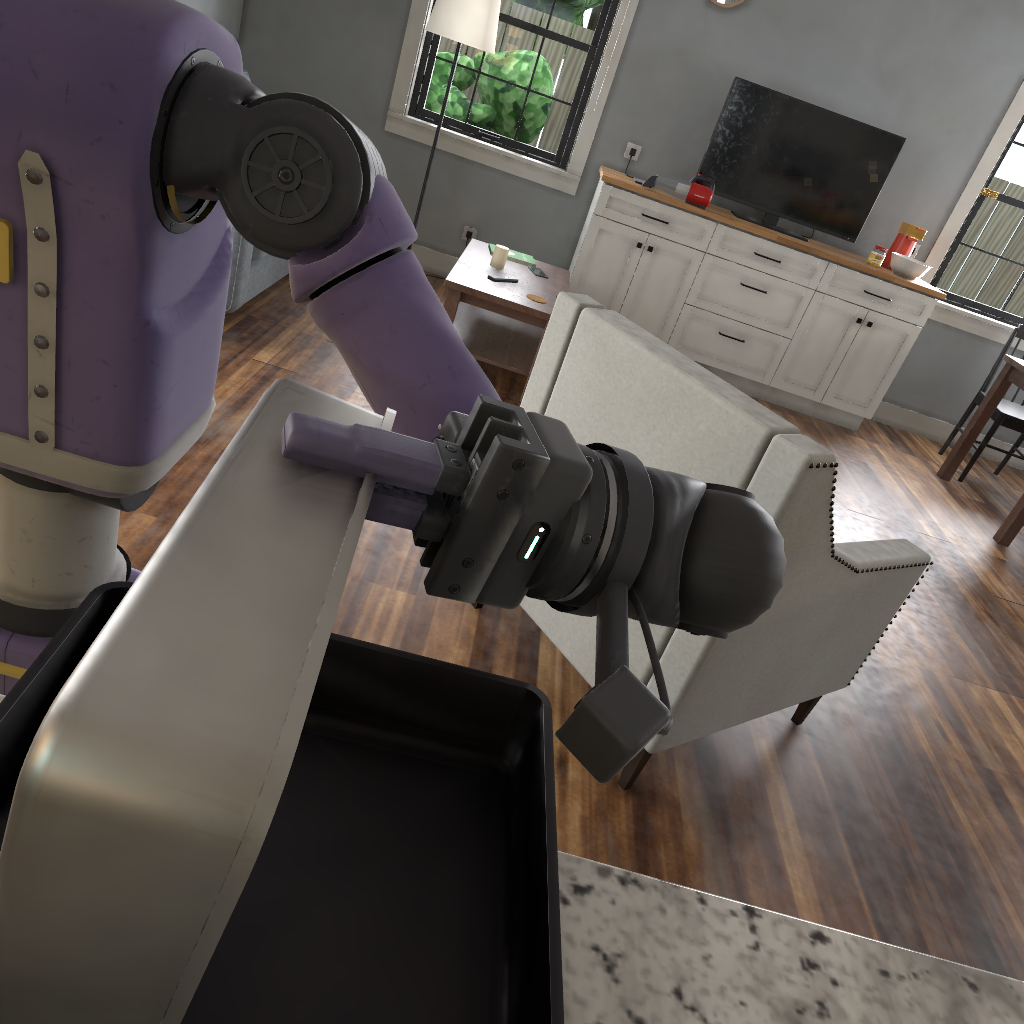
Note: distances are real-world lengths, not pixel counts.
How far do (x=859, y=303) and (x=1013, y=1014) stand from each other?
469.4 cm

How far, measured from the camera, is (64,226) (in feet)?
1.638

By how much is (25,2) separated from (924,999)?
0.772 metres

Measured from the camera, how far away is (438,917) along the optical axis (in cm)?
45.6

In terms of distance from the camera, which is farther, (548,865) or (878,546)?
(878,546)

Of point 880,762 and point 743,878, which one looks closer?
point 743,878

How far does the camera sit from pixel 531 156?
4946 millimetres

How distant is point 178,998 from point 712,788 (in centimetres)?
195.3

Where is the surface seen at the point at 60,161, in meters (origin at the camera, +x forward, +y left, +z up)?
(0.471, 0.256, 0.199)

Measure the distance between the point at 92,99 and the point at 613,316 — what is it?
147.6cm

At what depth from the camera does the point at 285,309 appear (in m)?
3.872

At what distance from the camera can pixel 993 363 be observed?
525.0cm

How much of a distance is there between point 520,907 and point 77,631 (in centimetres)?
29.1

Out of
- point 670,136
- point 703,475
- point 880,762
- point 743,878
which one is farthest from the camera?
point 670,136

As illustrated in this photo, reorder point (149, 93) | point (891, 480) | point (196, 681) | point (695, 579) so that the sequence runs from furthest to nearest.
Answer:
point (891, 480)
point (149, 93)
point (695, 579)
point (196, 681)

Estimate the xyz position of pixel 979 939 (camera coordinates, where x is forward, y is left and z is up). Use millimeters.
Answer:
(1829, -1030, -942)

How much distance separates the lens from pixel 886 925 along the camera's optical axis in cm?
178.1

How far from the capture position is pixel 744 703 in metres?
1.886

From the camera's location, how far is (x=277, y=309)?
384.0 centimetres

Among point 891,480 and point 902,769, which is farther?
point 891,480

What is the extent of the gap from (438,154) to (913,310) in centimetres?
287.9

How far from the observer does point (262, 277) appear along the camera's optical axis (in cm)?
349.1

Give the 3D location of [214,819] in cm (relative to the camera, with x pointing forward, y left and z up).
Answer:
(16.9, 6.1, -6.3)
